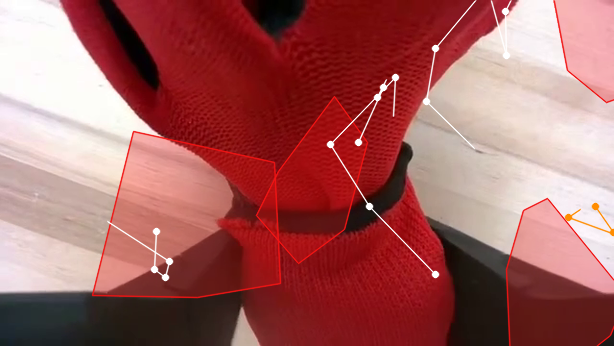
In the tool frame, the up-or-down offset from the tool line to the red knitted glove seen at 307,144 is 38 mm up.
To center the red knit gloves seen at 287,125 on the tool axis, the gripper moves 14 mm left and 42 mm up.
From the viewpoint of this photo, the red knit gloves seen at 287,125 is 67 mm away.
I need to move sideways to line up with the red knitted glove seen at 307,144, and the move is 10 mm left.
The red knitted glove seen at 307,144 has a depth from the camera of 68 mm.
